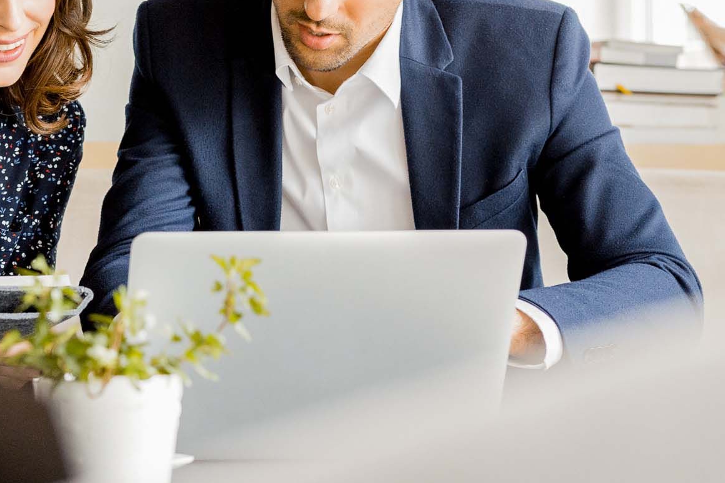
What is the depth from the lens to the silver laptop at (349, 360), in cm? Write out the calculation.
Edge pixels: (127, 283), (522, 278)
Actual size parallel to the image plane ≈ 25.7 cm
Apparent size = √((522 - 127)² + (283 - 278)²) = 395 px
Focal length ≈ 2790 px
Distance = focal length × actual size / apparent size = 2790 × 25.7 / 395 = 181.5 cm
